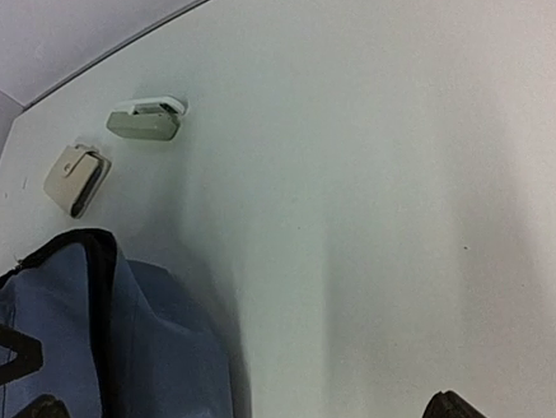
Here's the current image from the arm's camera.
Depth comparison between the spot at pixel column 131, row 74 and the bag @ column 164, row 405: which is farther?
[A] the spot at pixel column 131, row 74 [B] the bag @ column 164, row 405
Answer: A
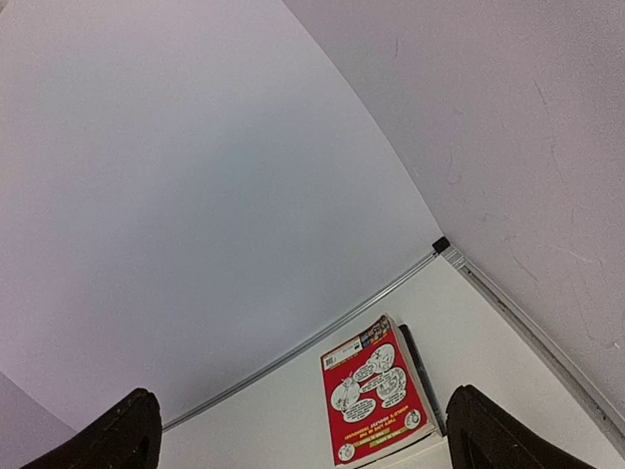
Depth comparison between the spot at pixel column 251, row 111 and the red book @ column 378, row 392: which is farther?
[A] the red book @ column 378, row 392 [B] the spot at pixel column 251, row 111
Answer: B
